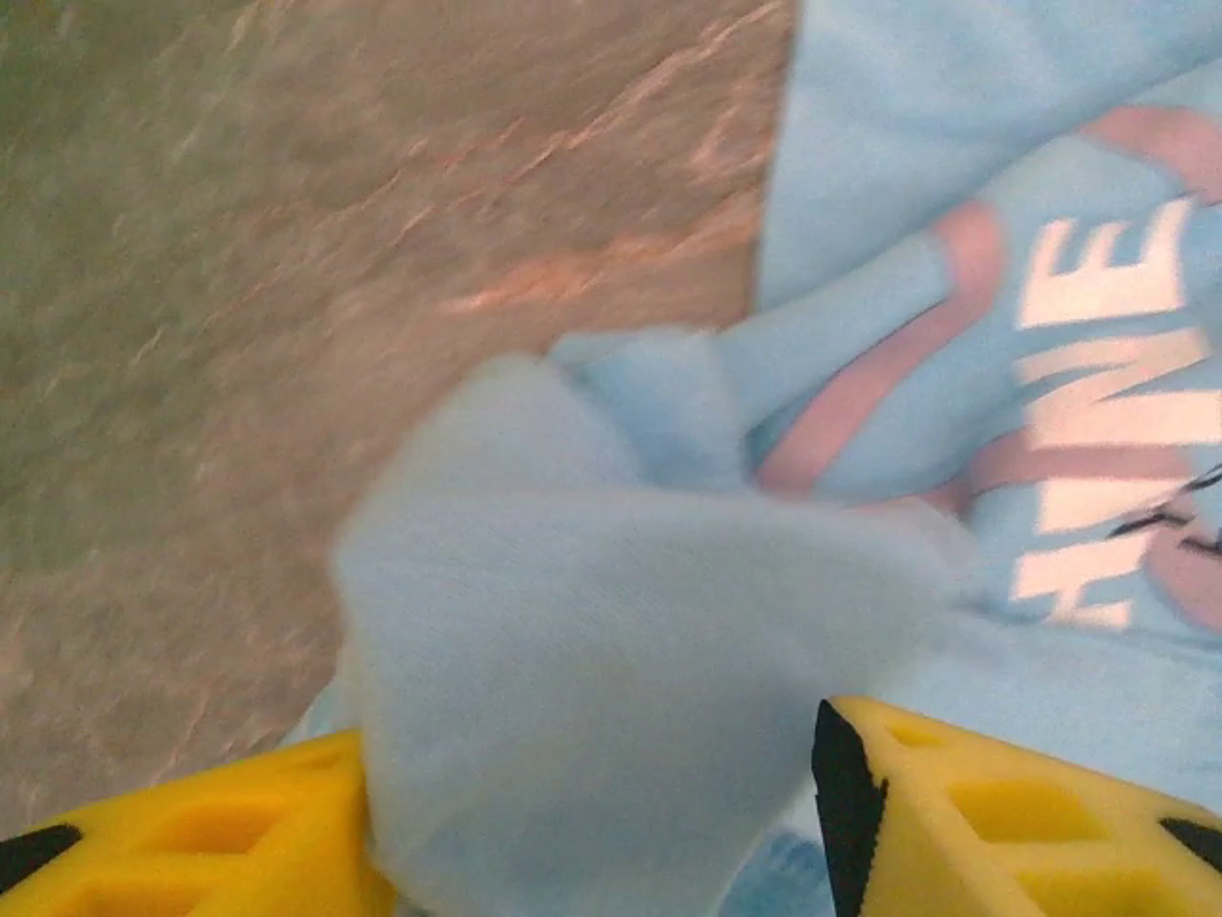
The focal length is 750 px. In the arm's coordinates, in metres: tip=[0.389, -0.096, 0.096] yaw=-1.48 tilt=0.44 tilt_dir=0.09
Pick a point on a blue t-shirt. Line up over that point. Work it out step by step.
Blue t-shirt: pixel (573, 631)
Going straight down, the gripper lands at: (611, 738)
Error right in the picture ≈ -0.004 m
Error up in the picture ≈ 0.014 m
Picture right, in the arm's axes = (cos(yaw), sin(yaw)) = (cos(-1.48), sin(-1.48)) = (0.091, -0.996)
Picture up, in the arm's axes = (-sin(yaw), cos(yaw)) = (0.996, 0.091)
Move = error right × picture right + error up × picture up = -0.004 × (0.091, -0.996) + 0.014 × (0.996, 0.091) = (0.014, 0.005) m
Goal = tip + move = (0.389, -0.096) + (0.014, 0.005) = (0.403, -0.091) m
Distance to move = √(0.014² + 0.005²) = 0.015 m
Lined up already (within 0.02 m)? 0.015 < 0.02, so yes
